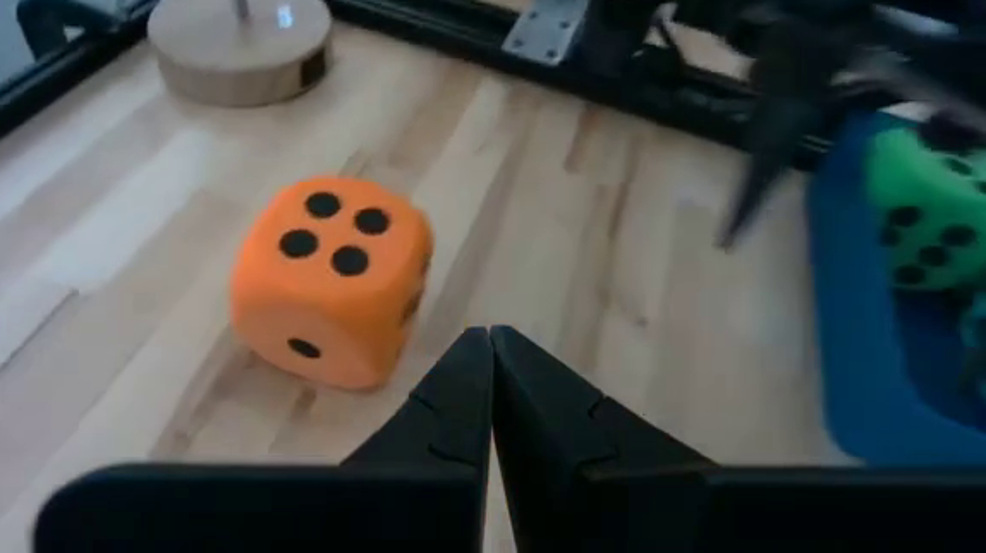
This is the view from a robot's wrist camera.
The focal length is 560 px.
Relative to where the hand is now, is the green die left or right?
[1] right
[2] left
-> 1
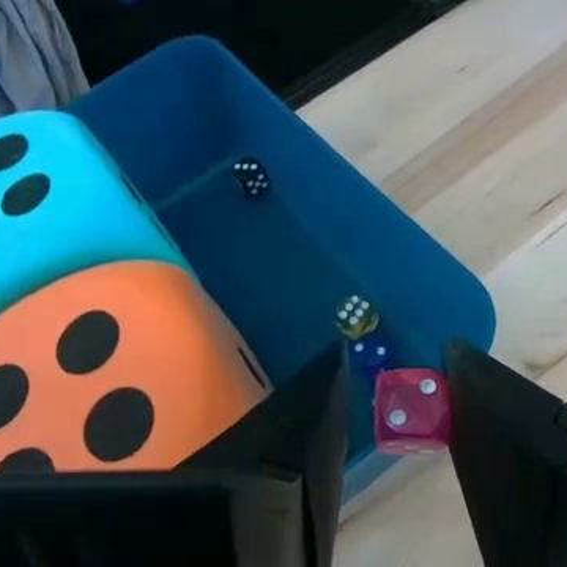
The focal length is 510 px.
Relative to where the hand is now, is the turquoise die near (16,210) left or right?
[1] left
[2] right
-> 1
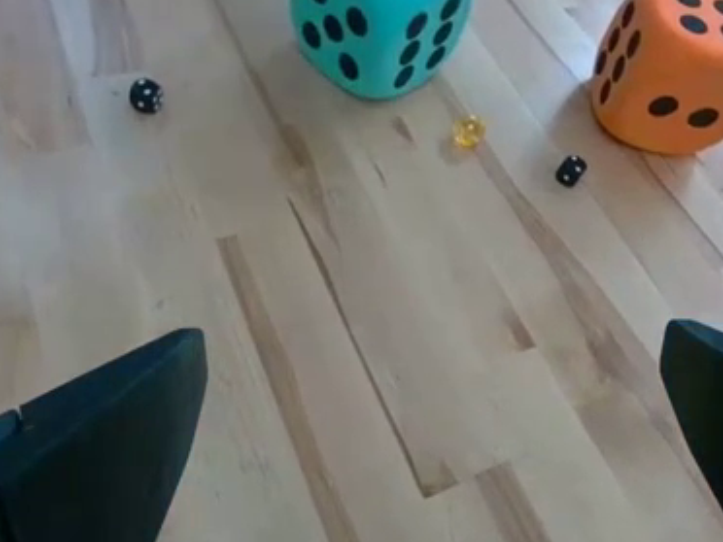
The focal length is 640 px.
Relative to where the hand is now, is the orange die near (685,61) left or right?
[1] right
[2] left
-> 1
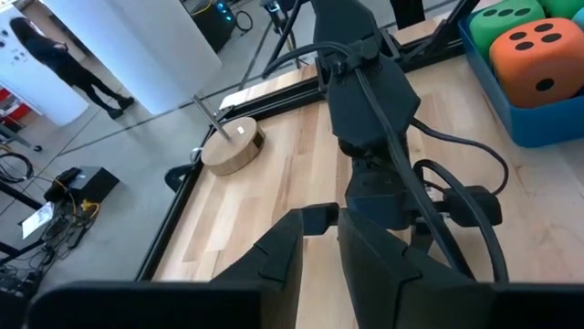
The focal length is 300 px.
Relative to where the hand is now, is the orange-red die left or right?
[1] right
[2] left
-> 1
